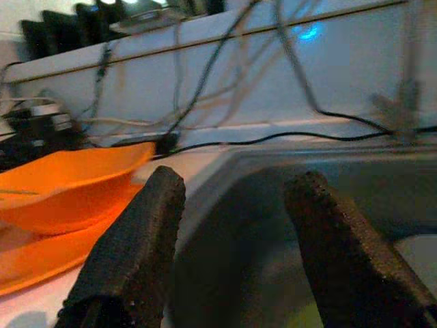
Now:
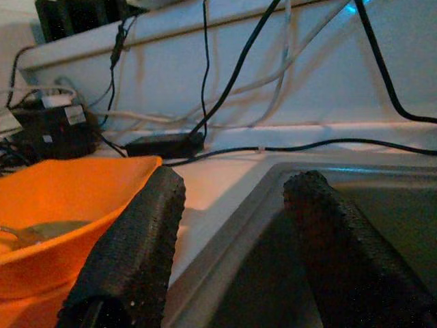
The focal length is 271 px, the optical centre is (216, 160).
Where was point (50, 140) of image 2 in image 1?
[42, 143]
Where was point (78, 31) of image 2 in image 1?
[63, 50]
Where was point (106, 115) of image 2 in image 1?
[90, 122]
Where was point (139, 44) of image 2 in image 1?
[120, 61]
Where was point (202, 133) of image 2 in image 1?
[175, 134]
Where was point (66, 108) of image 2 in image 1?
[54, 117]
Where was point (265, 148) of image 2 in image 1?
[228, 143]
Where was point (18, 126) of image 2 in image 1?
[11, 131]
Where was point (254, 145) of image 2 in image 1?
[218, 141]
